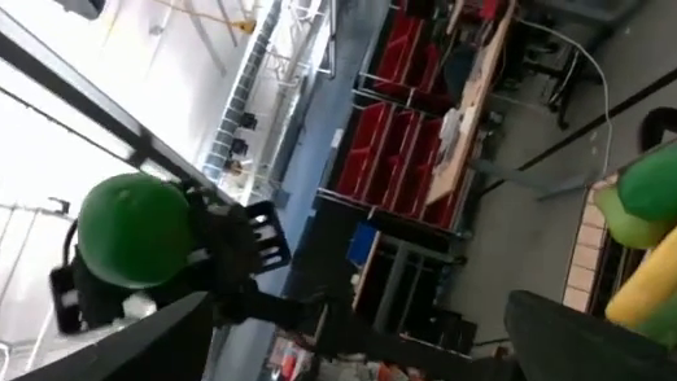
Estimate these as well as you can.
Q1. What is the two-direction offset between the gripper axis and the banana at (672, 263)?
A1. 30 cm right, then 9 cm down

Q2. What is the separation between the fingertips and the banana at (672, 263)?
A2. Approximately 39 cm

